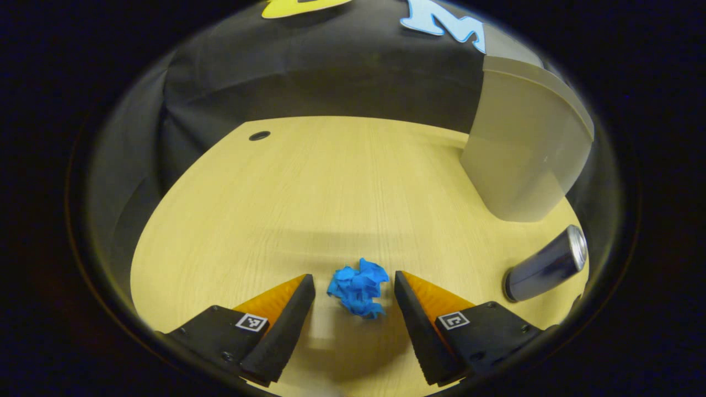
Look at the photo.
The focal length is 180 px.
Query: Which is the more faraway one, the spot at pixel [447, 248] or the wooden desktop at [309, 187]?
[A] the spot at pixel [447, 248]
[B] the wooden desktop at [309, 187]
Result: [B] the wooden desktop at [309, 187]
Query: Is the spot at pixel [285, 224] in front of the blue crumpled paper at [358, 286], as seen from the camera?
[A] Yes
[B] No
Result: [B] No
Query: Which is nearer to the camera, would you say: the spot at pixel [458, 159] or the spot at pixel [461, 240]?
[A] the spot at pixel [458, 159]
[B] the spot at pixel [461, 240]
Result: [B] the spot at pixel [461, 240]
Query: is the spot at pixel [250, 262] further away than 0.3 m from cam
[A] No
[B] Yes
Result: [A] No
